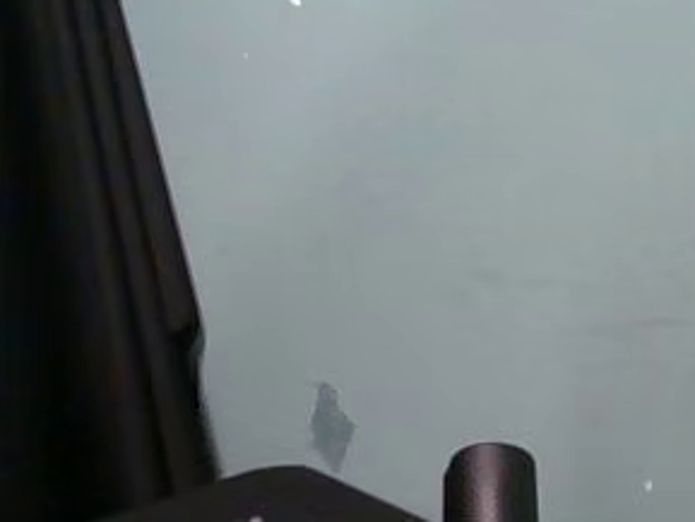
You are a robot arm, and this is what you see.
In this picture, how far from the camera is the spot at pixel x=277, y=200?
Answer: 0.781 metres
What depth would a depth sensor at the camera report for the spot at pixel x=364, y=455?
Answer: 0.745 metres
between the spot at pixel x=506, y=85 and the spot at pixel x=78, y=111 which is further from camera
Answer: the spot at pixel x=78, y=111
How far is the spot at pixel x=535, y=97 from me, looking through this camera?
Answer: 0.514 metres
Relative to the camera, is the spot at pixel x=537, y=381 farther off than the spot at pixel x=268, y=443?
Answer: no
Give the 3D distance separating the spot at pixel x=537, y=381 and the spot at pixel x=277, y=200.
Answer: 0.307 metres
